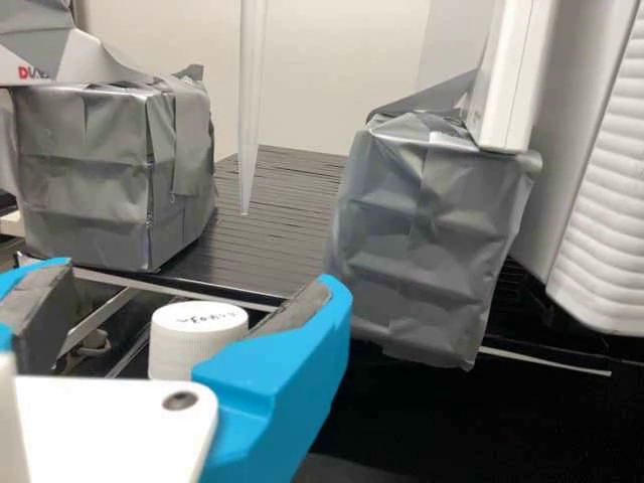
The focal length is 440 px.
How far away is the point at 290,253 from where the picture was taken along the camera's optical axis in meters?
0.354

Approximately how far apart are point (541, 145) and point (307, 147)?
2.014 ft

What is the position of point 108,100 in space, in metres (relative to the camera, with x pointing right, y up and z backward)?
(-0.122, 0.081, -0.253)

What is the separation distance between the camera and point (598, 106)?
203mm

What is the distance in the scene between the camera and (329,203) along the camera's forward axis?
496 mm

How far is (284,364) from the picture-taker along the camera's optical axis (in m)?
0.077

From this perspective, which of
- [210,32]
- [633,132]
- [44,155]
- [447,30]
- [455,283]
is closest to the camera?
[633,132]

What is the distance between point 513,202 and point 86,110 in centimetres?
23.9

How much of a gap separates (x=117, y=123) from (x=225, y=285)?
11.7 cm

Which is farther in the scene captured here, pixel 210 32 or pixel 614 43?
pixel 210 32

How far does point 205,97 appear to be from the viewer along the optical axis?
33.3 cm

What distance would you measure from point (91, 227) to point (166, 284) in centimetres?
5.8

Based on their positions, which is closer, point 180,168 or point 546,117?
point 546,117

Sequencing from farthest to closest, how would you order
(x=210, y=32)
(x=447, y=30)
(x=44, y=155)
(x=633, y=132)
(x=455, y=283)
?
(x=210, y=32), (x=447, y=30), (x=44, y=155), (x=455, y=283), (x=633, y=132)

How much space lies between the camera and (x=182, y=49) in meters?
0.814

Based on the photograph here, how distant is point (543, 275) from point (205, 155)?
0.244m

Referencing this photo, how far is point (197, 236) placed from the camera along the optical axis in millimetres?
346

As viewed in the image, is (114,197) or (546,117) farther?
(114,197)

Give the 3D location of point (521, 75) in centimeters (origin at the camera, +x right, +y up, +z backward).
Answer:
(8.3, 6.9, -18.5)

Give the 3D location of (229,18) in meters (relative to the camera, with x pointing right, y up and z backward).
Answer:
(-0.159, 0.390, -0.771)

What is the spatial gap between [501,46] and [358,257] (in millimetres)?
115

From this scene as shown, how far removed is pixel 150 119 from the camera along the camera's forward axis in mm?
259

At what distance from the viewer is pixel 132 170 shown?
0.264 m
